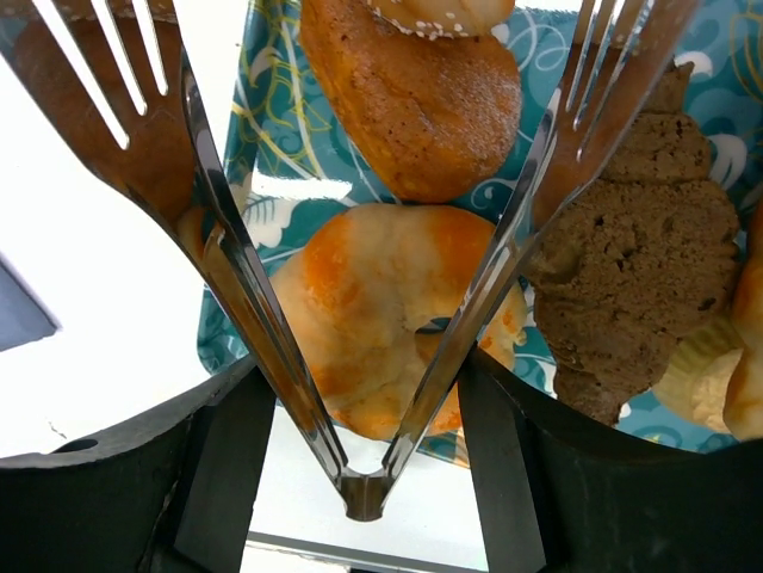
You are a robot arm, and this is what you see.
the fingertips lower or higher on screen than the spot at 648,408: higher
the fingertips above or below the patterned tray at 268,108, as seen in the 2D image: below
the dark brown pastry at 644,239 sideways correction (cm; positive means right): 8.3
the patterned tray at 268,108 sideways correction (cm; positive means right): -3.8
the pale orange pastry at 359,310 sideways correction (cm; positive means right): -0.3
